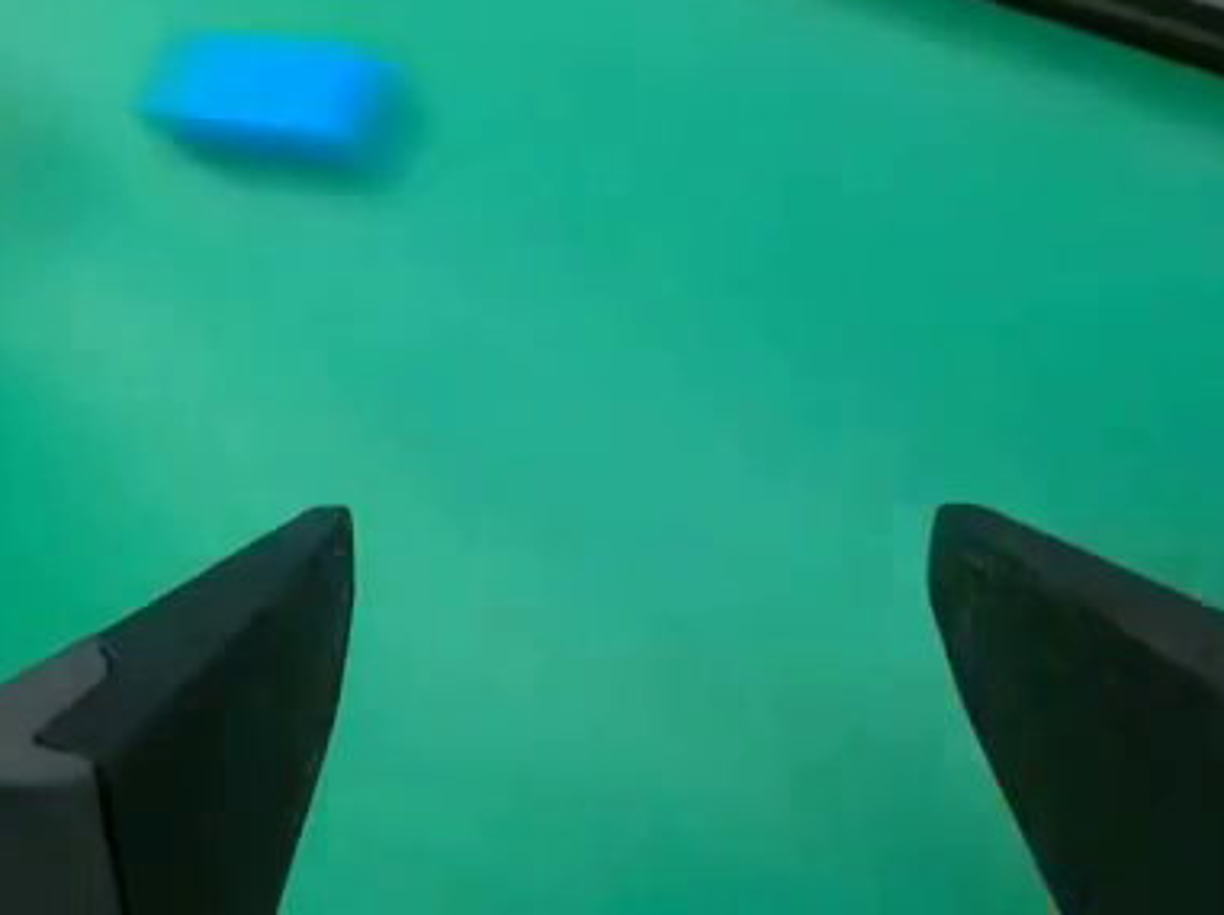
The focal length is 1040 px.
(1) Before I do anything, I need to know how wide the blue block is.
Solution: 3.6 cm.
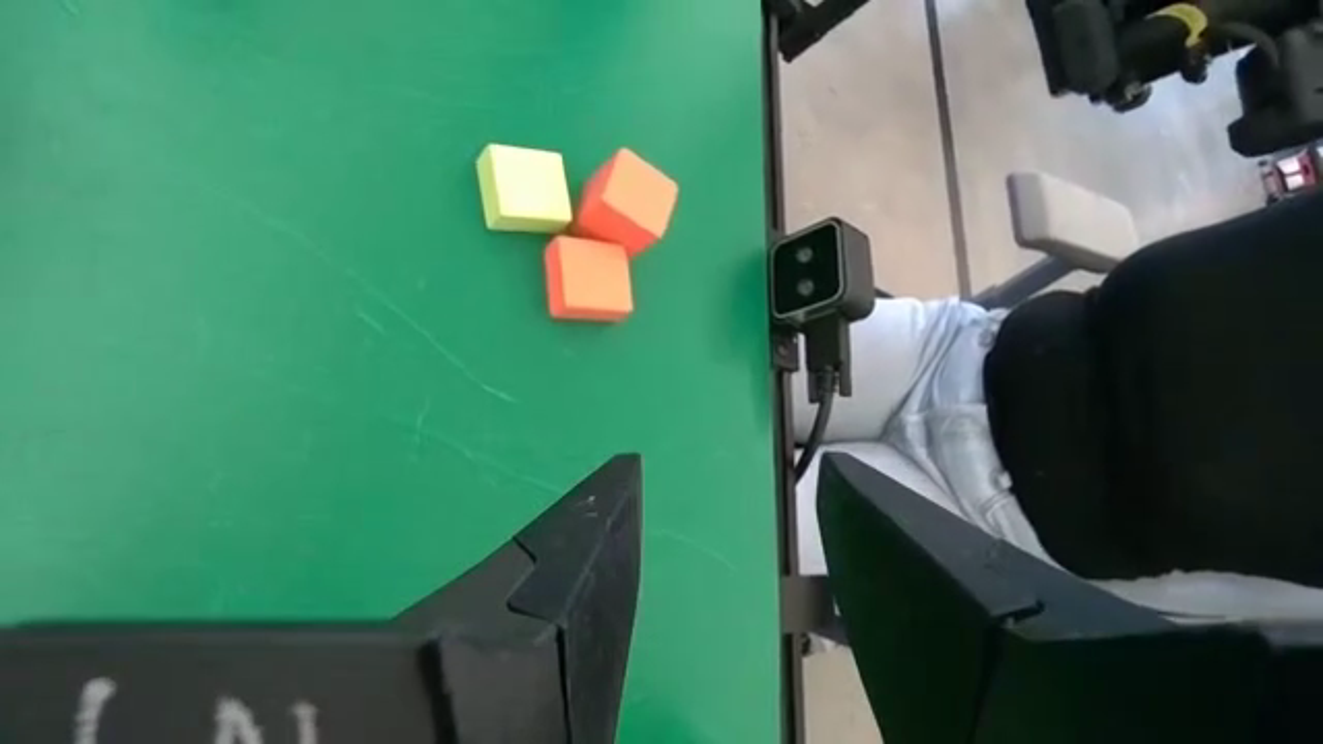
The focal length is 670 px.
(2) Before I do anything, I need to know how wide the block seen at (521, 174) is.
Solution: 3.2 cm.
